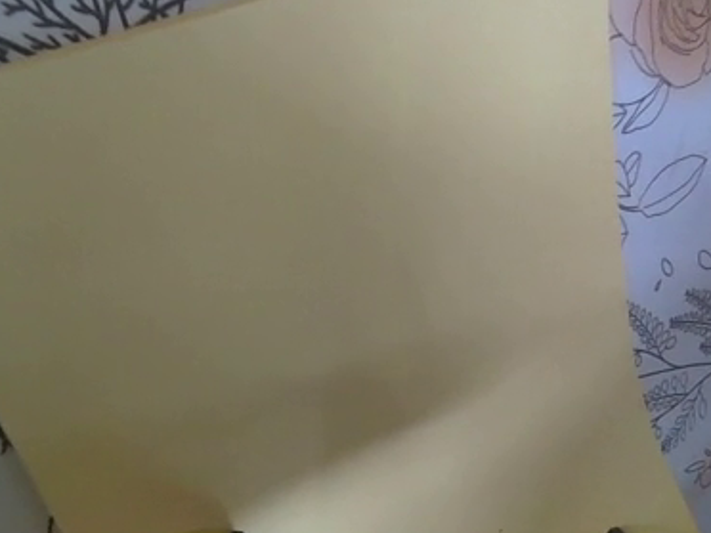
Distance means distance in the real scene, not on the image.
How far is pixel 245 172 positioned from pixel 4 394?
34 mm

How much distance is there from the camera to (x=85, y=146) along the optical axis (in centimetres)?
7.7

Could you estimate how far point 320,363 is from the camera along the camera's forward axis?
97 mm

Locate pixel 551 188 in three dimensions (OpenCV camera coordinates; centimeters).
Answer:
(3.1, -1.2, 11.5)

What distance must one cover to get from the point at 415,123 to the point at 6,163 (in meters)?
0.05

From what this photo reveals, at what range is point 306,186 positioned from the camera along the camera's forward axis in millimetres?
91

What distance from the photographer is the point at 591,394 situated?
0.425ft

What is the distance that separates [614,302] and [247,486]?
0.238 ft

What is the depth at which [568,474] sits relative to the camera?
0.13 m

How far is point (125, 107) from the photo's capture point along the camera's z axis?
7.8 centimetres

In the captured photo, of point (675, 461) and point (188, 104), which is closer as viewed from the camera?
point (188, 104)

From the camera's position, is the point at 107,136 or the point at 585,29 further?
the point at 585,29

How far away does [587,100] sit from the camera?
116 millimetres

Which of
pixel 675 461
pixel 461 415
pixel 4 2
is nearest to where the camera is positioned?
pixel 4 2

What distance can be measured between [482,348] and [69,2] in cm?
7.1

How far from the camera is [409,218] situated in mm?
100

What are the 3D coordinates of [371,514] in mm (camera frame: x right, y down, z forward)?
(2, 36, 106)

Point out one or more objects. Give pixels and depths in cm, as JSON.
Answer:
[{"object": "paper", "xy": [274, 249], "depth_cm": 9.0}]
